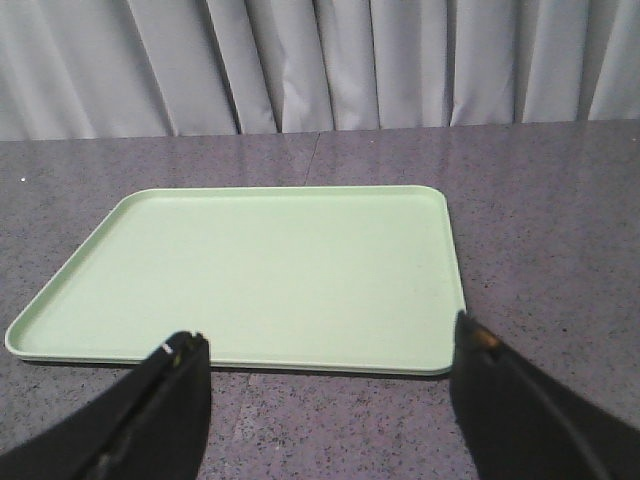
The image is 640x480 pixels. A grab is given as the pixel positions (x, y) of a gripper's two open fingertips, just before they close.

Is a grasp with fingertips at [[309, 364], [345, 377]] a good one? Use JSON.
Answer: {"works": false, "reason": "too_narrow"}

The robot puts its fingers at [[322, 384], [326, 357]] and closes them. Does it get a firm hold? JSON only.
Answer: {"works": true}

